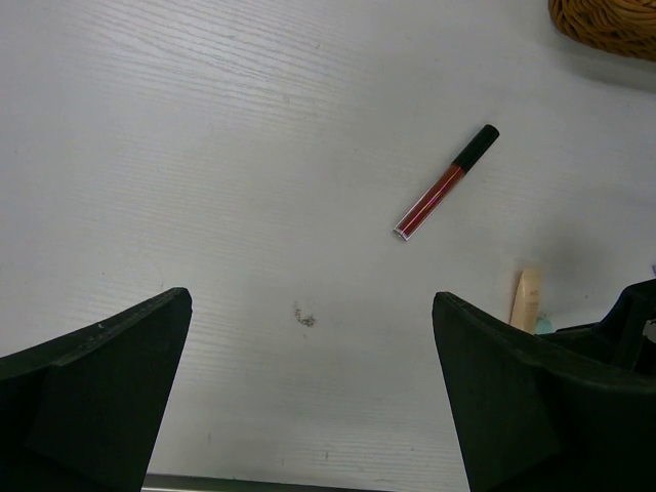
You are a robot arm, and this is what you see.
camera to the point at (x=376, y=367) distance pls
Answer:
31.5 cm
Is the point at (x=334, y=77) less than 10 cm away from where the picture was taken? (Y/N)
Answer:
N
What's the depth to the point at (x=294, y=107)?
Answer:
27.6 cm
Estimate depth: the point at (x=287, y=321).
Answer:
29.9 cm
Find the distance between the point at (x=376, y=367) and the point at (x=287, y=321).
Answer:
8.1 cm
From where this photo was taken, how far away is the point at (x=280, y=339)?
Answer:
30.1 cm
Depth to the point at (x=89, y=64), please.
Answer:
25.4 cm
